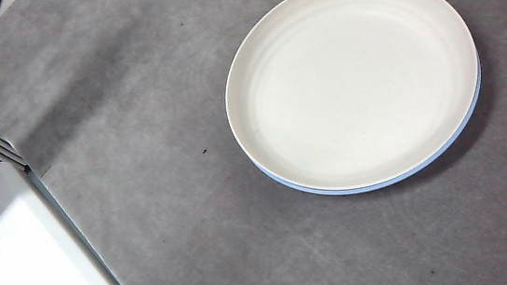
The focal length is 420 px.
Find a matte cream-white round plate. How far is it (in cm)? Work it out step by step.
Location: (353, 83)
Edge pixels: (225, 89), (479, 89)
Apparent span = 479 − 225 = 254 px
Real span ≈ 20.6 cm
Depth = focal length × real span ÷ apparent span = 420 × 20.6 ÷ 254 = 34.1 cm
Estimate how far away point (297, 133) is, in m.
0.38
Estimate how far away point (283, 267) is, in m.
0.35
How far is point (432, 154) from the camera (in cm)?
30.6
